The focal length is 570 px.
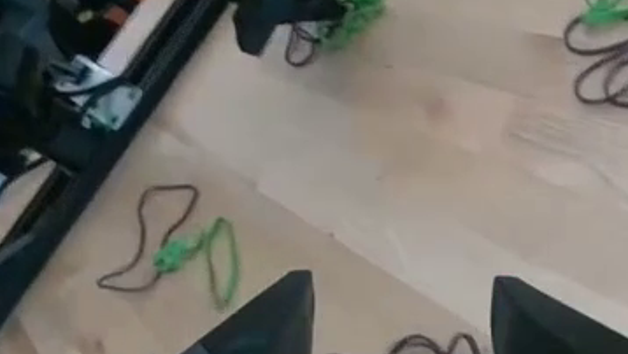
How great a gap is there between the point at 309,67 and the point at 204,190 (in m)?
0.14

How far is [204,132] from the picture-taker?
1.779 ft

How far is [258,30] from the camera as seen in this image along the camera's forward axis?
15.55 inches

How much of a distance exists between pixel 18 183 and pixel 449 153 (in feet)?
1.81

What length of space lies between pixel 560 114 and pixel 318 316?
0.20m

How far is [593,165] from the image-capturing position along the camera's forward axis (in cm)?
30.9

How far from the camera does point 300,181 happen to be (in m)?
0.44

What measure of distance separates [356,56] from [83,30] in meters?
1.83

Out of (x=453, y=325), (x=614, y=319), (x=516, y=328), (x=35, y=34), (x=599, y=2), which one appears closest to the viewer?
(x=516, y=328)

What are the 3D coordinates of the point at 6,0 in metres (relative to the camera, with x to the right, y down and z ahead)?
(-1.338, -0.767, 2.588)

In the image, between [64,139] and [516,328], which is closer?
[516,328]

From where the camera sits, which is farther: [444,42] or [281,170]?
[281,170]

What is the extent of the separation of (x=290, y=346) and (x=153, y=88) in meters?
0.56

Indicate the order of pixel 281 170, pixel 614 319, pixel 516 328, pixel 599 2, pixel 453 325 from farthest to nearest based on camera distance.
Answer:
pixel 281 170
pixel 599 2
pixel 453 325
pixel 614 319
pixel 516 328

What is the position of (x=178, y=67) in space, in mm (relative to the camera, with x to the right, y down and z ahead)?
(-143, -116, 617)

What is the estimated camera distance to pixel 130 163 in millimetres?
592

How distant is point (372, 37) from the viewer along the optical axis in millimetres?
467

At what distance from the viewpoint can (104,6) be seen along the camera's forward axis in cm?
199.7

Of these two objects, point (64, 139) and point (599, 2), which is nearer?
point (599, 2)

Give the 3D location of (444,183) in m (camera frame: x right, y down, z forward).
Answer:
(0.084, 0.004, 0.362)

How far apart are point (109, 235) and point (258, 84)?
0.20m

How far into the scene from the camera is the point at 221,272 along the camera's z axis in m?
0.44

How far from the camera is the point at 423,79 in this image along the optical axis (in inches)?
16.27
